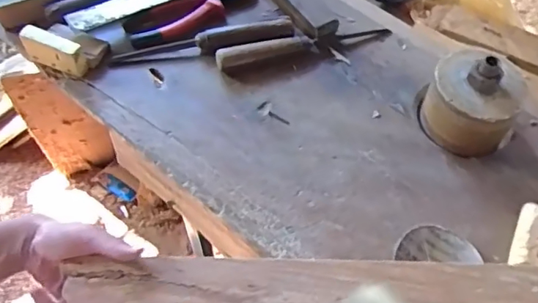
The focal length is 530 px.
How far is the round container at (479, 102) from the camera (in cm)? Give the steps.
Endpoints: (499, 55), (455, 154)
Physical size: about 12.4 cm
Size in pixels = sqrt((499 - 455)^2 + (154 - 55)^2) = 108 px
Distance from the camera = focal length * physical size / size in pixels = 530 * 12.4 / 108 = 60.9 cm
